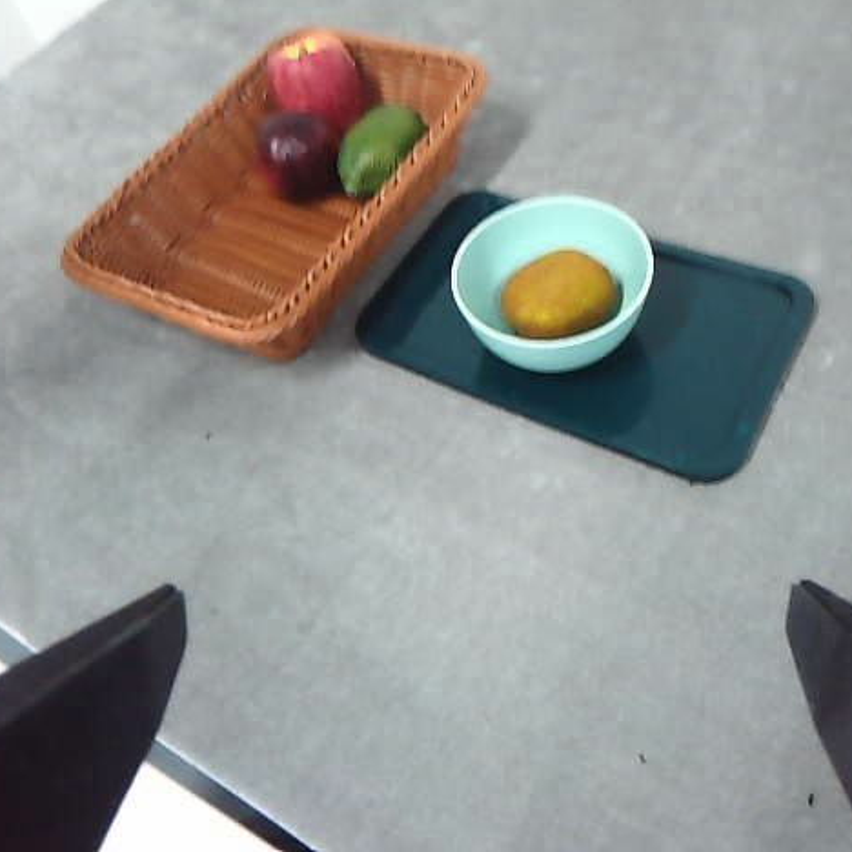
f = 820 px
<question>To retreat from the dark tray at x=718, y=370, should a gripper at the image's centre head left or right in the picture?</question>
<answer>left</answer>
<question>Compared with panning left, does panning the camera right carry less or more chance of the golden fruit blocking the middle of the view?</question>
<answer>more</answer>
